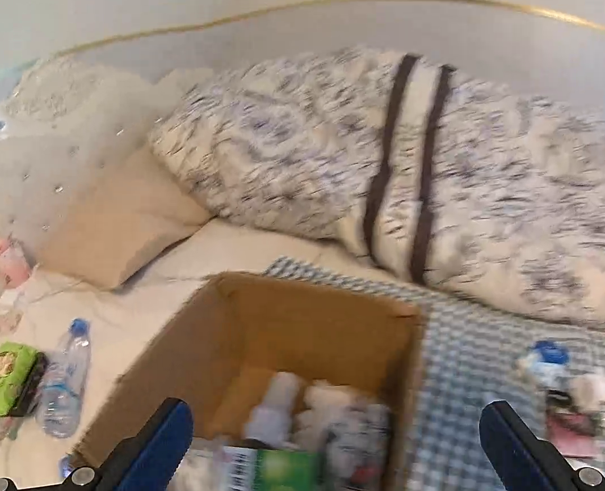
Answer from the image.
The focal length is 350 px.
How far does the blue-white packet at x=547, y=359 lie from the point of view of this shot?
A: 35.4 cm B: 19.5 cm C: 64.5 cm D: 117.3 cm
A: 35.4 cm
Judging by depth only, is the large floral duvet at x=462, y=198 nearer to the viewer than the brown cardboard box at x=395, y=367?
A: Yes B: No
B: No
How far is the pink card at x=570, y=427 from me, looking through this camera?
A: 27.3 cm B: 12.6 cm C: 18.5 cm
A: 27.3 cm
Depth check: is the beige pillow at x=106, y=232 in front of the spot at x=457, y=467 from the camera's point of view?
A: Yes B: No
B: No
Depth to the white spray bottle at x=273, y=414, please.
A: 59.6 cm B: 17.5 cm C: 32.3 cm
C: 32.3 cm
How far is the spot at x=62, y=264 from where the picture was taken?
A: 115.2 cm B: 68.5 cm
B: 68.5 cm
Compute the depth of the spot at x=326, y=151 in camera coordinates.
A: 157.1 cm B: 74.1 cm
B: 74.1 cm
